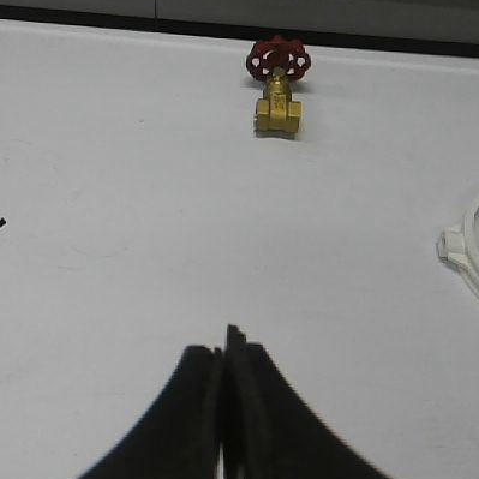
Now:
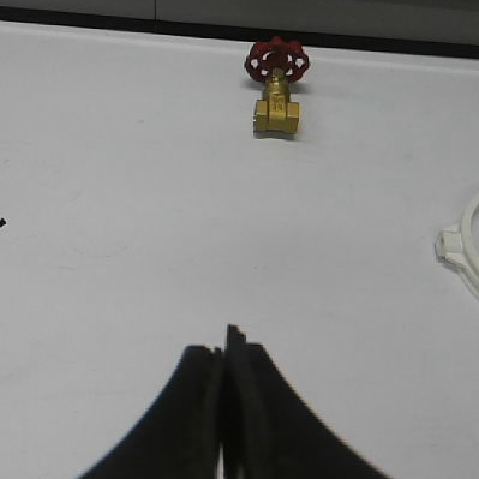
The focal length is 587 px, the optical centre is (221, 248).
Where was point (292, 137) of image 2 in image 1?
[293, 136]
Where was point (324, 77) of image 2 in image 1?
[326, 76]
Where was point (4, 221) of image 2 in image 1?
[4, 220]
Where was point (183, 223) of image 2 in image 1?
[183, 223]
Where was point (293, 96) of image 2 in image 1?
[294, 95]
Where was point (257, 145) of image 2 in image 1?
[259, 145]
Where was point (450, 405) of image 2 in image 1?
[452, 405]
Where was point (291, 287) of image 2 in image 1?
[292, 287]
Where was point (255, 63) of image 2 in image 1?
[256, 61]
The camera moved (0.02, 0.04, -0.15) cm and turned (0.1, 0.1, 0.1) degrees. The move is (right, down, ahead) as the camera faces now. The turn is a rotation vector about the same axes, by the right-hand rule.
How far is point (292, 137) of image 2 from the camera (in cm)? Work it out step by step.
In image 1: (293, 136)
Lens distortion: small
With the camera's turn undone = (293, 136) rotated by (-0.1, -0.1, -0.1) degrees = (292, 137)
Shift in x = 292 - 292 = 0 px, too small to triangulate
Estimated depth ~ 47.1 cm
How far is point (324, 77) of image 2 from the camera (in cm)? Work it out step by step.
In image 1: (326, 76)
Lens distortion: small
With the camera's turn undone = (326, 76) rotated by (-0.1, -0.1, -0.1) degrees = (325, 77)
Shift in x = 325 - 324 = 1 px, too small to triangulate
Estimated depth ~ 52.1 cm
